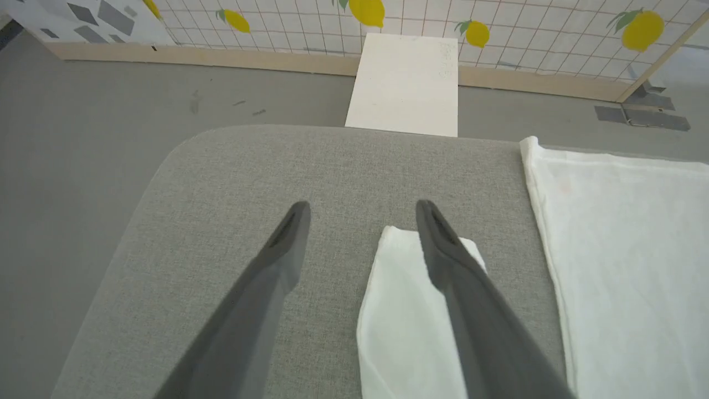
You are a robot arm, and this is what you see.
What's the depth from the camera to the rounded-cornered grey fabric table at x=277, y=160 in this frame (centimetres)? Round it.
27
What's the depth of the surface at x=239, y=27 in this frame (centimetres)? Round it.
73
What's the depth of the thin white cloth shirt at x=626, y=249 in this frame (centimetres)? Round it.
19
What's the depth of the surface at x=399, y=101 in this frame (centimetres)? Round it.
57
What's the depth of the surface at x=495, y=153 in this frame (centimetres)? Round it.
25
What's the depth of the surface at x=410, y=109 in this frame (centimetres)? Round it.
56
